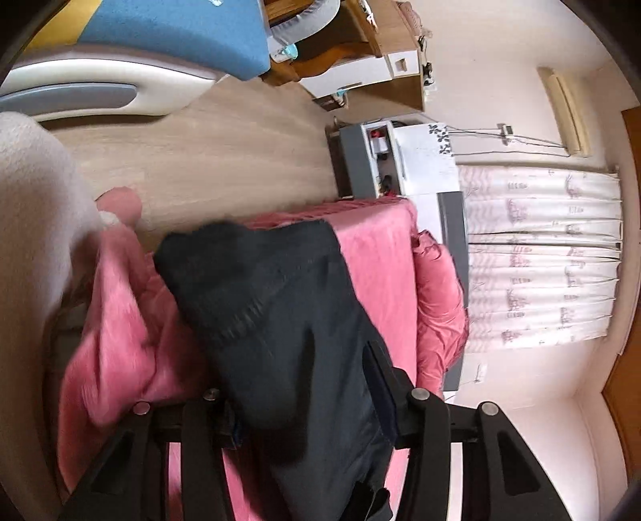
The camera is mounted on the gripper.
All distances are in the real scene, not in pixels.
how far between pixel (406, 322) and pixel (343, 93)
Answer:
155.2 centimeters
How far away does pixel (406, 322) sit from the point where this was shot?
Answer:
68.4 centimeters
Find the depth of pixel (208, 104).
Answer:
61.1 centimeters
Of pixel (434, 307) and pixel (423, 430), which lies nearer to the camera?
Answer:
pixel (423, 430)
